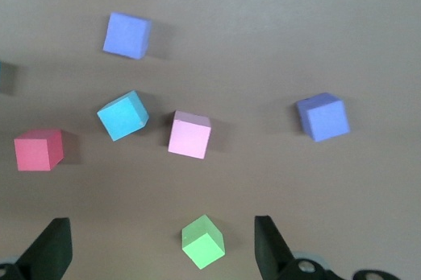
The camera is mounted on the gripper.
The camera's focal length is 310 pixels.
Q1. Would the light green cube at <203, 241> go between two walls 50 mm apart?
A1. No.

